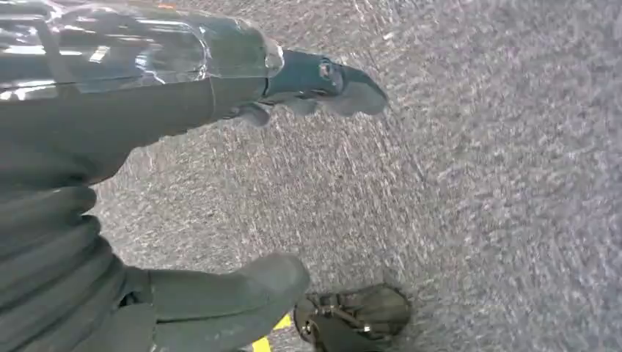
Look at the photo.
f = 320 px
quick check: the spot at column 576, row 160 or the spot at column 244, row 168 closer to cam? The spot at column 576, row 160
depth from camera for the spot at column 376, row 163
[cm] 60.7 cm
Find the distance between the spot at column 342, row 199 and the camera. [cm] 62.1 cm
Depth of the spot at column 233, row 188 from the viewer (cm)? 71.1 cm
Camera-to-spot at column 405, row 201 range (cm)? 58.1 cm
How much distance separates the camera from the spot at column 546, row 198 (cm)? 50.6 cm
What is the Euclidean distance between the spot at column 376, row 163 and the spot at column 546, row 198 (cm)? 28.3 cm
